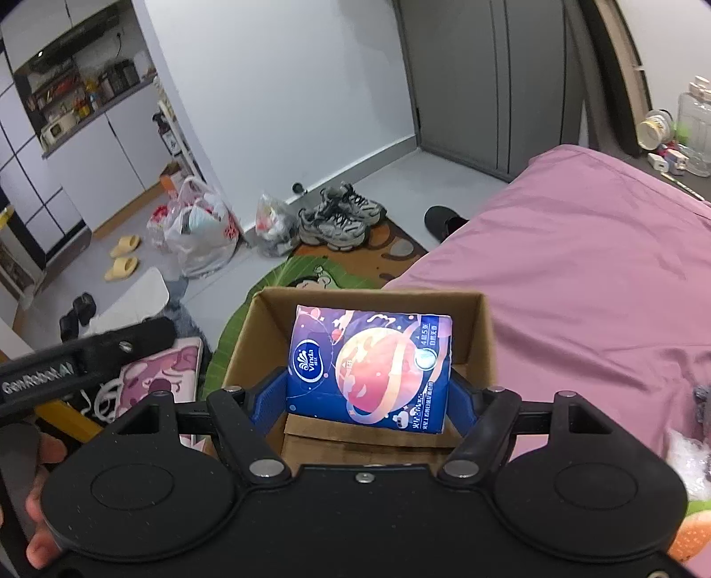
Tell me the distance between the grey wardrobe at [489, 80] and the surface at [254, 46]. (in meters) Approx. 0.826 m.
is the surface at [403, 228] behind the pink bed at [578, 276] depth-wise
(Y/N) Y.
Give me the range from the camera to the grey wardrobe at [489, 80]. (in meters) Approx. 0.968 m.
